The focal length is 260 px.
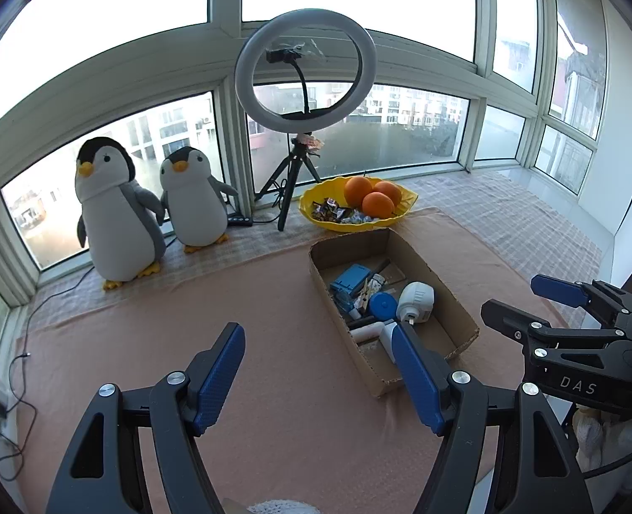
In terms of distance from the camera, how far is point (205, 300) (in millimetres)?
414

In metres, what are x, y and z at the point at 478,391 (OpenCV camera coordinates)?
(0.053, 0.044, 0.064)

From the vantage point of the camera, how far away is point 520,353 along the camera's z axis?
0.315 meters

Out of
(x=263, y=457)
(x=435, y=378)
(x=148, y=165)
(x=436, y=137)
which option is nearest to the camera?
(x=435, y=378)

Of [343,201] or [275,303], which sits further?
[343,201]

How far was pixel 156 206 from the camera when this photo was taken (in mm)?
439

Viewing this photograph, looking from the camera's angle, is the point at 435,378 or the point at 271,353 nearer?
the point at 435,378

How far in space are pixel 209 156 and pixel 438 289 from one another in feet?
1.775

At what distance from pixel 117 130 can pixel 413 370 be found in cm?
62.8

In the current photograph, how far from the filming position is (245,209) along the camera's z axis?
0.593 meters

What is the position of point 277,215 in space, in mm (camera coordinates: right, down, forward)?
(-92, -99, 612)

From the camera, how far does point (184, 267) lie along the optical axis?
18.83 inches

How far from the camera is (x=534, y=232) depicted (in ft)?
1.960

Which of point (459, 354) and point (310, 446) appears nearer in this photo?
point (310, 446)

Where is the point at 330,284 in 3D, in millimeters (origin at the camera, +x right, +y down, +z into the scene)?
(24, 46, 434)

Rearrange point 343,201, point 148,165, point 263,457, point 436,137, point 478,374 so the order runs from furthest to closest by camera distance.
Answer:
point 436,137
point 343,201
point 148,165
point 478,374
point 263,457

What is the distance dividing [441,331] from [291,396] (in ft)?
0.804

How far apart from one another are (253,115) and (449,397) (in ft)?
1.507

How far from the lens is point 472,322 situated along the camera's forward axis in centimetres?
30.5

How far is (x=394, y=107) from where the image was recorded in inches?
25.92

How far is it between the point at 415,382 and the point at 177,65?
541 millimetres

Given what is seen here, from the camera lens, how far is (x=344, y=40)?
0.406 m

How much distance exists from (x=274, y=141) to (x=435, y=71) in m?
0.518
